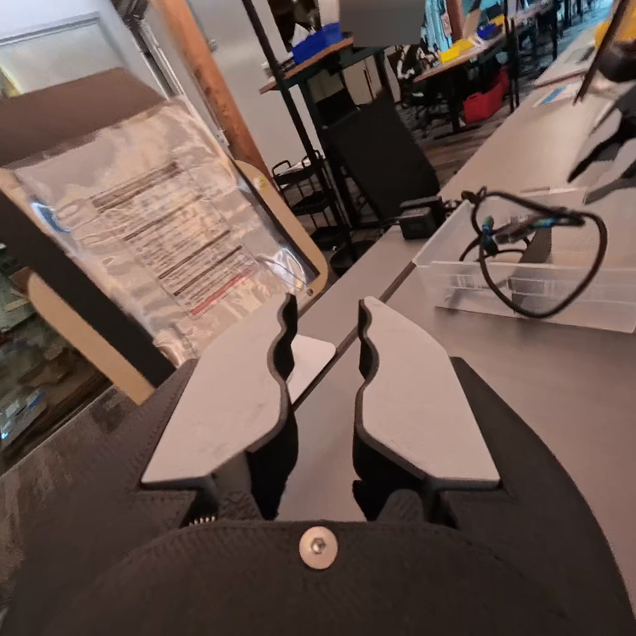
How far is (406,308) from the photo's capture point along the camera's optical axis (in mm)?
605

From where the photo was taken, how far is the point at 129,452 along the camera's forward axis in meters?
0.07

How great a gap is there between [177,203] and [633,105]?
22.31 inches

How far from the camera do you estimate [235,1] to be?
15.054 ft

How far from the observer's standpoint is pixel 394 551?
0.05 metres

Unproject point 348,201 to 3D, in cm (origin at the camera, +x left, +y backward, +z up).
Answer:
(-27.3, -274.4, 97.6)

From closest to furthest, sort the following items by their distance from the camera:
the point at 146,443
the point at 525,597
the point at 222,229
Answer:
the point at 525,597
the point at 146,443
the point at 222,229

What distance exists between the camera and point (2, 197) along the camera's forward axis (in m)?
0.35

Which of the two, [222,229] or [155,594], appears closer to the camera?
[155,594]

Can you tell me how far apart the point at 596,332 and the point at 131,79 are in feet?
2.44

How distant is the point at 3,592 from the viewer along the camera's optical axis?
1.42m

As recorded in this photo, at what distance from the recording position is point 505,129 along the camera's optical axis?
1.26 m

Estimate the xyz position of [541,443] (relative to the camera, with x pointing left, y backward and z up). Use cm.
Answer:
(-4.8, -6.8, -2.7)

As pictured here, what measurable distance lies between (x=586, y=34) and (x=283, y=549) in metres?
2.97

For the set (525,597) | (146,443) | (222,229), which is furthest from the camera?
(222,229)

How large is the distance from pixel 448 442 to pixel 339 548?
0.106ft

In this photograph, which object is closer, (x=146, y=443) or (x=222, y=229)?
(x=146, y=443)

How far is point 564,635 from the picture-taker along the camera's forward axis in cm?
4.0

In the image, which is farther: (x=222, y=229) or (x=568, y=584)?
(x=222, y=229)

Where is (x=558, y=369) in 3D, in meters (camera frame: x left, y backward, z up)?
(-0.297, -0.388, -0.064)

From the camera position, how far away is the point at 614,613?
44 mm

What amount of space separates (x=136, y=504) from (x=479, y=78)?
17.137 feet

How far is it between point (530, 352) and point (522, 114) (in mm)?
1384
